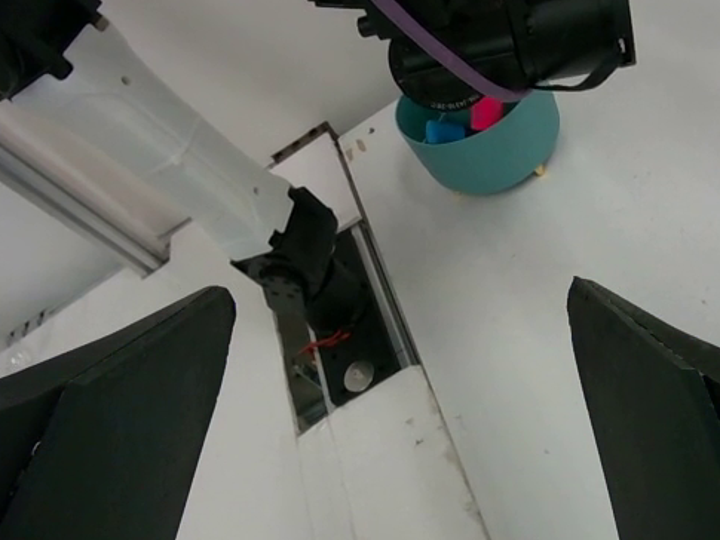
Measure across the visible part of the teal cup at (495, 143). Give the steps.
Real size ~ 13.9 cm
Edge pixels: (410, 147), (555, 141)
Size in pixels = sqrt((555 - 410)**2 + (147 - 141)**2) = 145 px
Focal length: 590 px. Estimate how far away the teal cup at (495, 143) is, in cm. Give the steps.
Distance = focal length * real size / size in pixels = 590 * 13.9 / 145 = 56.6 cm
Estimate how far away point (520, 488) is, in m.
0.407
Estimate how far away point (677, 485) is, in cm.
8.7
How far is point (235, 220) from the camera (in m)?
0.444
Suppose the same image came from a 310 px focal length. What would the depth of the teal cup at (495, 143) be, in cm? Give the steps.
Distance = focal length * real size / size in pixels = 310 * 13.9 / 145 = 29.7 cm
